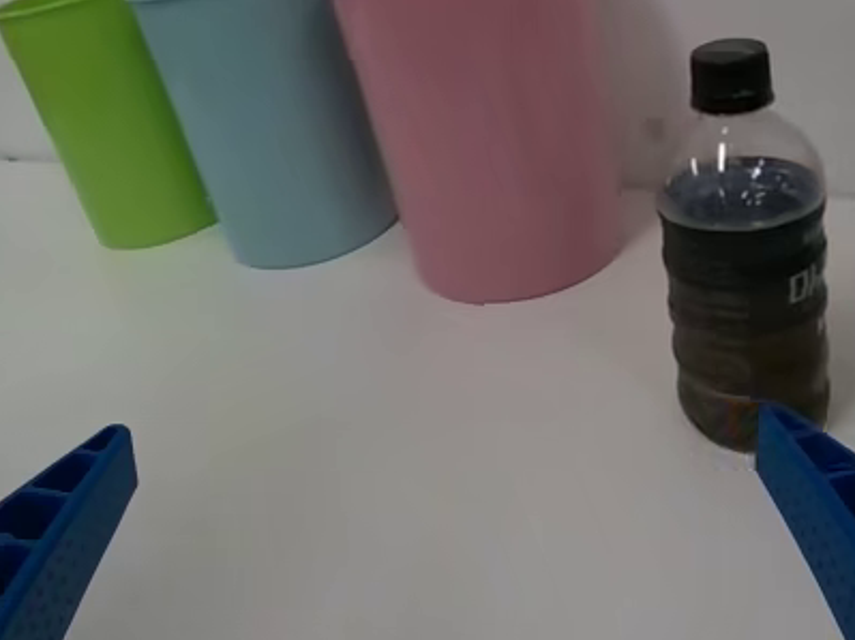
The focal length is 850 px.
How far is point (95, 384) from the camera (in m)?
0.56
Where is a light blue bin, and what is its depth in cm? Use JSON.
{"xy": [258, 71], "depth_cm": 57.8}
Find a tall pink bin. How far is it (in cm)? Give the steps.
Location: (481, 75)
Opposite edges: (377, 131), (600, 84)
Size in the image = sqrt((600 - 377)^2 + (131 - 84)^2) = 228 px
Physical size ≈ 13.9 cm
Depth = focal length * physical size / size in the image = 850 * 13.9 / 228 = 51.8 cm
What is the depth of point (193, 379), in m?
0.54
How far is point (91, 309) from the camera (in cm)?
65.9
